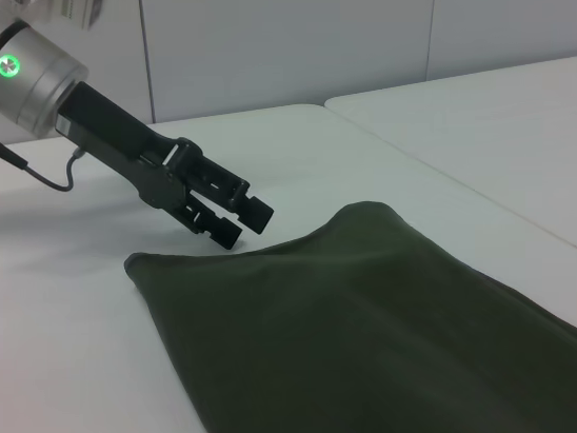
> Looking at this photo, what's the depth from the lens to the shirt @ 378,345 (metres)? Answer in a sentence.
From where the picture was taken, the shirt @ 378,345 is about 0.382 metres away.
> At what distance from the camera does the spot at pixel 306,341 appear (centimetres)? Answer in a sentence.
From the lens, the spot at pixel 306,341 is about 38.3 centimetres away.
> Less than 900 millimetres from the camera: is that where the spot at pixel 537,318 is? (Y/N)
Y
